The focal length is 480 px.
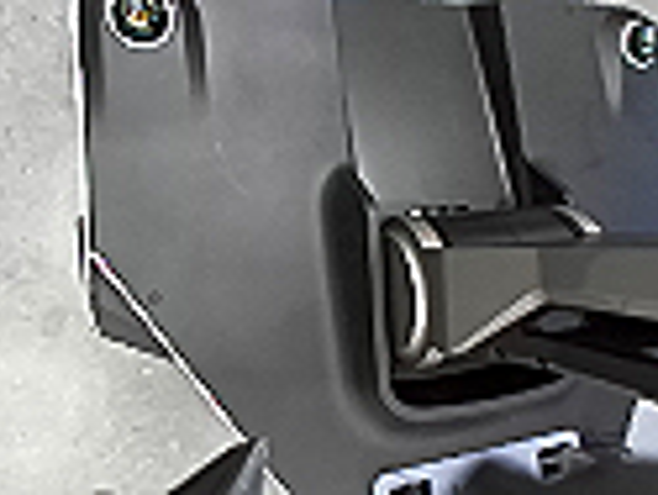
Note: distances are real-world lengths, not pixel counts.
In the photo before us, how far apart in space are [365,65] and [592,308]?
35.3cm

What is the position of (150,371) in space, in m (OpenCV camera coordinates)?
(-0.259, 0.179, 0.692)

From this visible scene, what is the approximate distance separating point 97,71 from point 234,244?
0.589ft

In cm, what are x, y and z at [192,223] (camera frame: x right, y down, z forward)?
(-11.4, -2.0, 39.8)

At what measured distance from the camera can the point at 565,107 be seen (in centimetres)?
52.4

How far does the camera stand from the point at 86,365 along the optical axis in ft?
2.21

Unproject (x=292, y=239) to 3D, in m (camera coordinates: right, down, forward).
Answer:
(-0.032, -0.007, 0.414)

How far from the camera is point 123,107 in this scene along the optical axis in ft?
1.29

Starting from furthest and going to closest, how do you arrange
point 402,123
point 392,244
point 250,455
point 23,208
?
point 23,208 > point 402,123 > point 392,244 > point 250,455

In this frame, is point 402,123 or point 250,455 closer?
point 250,455

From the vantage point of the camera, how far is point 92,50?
0.39m

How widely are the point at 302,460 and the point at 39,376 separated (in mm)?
459

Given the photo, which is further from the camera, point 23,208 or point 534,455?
point 23,208

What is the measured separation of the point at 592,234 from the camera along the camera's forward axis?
15.55 inches

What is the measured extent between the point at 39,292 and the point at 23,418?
173mm

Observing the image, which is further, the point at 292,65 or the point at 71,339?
the point at 71,339

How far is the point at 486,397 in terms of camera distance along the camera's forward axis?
42.5 centimetres

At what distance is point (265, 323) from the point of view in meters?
0.40

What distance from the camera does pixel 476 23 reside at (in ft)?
1.78

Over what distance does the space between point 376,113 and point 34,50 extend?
0.48 metres

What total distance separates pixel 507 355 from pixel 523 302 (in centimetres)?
4.3

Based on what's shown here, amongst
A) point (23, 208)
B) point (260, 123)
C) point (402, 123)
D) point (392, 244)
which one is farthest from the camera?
point (23, 208)

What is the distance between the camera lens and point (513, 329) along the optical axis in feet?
1.01
